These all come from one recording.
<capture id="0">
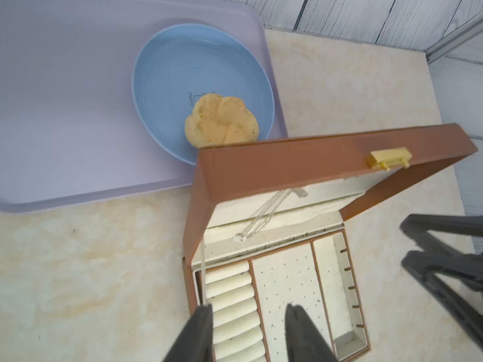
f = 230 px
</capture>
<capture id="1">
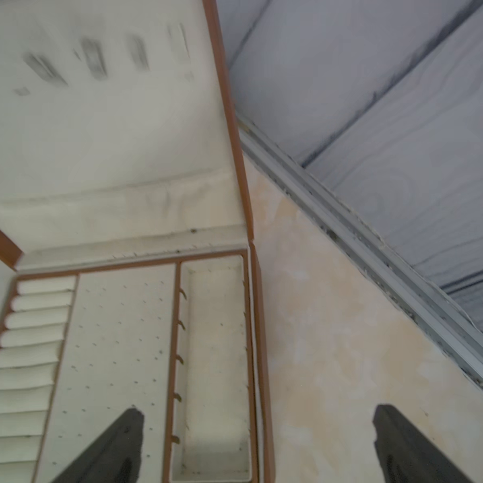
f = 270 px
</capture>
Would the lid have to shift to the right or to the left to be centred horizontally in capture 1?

right

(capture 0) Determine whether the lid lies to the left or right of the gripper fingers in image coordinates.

right

